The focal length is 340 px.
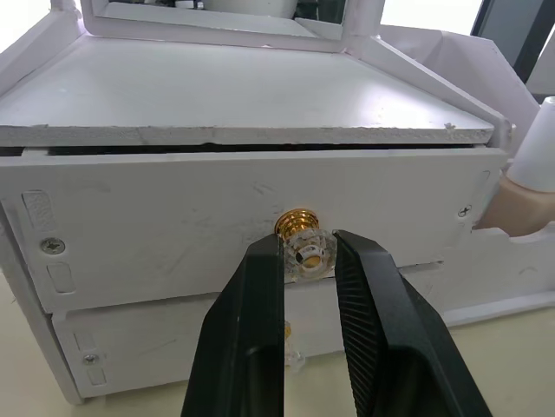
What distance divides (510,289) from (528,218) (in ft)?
0.130

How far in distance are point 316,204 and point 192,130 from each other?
0.137ft

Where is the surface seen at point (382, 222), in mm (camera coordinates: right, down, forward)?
(36, 5, 116)

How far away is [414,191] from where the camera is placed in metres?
0.113

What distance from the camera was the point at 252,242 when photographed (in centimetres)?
10.5

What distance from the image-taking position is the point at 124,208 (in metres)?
0.087

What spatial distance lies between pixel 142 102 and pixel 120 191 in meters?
0.029

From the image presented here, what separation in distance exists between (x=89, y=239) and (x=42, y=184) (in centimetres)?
1.8

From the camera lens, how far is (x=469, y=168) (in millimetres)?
114

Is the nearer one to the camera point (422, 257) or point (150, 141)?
point (150, 141)

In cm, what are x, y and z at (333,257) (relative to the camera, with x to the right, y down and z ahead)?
(1.6, 1.4, 9.7)

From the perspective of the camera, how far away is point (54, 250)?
0.089 m

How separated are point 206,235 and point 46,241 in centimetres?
4.0

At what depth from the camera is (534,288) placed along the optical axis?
0.617 feet

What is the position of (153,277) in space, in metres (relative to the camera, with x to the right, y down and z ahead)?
(-0.037, 0.021, 0.101)

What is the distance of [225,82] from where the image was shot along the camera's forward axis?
128 mm

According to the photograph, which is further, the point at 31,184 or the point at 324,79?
the point at 324,79

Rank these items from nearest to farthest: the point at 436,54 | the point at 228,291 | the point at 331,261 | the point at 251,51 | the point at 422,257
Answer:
the point at 228,291, the point at 331,261, the point at 422,257, the point at 251,51, the point at 436,54

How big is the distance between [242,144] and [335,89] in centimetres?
6.2

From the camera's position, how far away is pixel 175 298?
11.1 centimetres

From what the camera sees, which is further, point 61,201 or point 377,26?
point 377,26

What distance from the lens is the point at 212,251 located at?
10.2 cm

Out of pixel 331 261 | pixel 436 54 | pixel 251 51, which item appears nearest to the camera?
pixel 331 261
